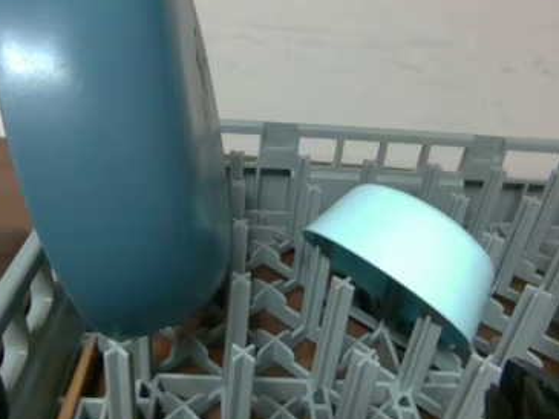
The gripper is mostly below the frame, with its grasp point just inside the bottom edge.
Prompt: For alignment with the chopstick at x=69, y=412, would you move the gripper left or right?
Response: left

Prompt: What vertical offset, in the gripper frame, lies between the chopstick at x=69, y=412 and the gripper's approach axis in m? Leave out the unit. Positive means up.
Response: -0.130

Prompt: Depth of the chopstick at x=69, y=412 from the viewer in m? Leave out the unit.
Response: 0.264

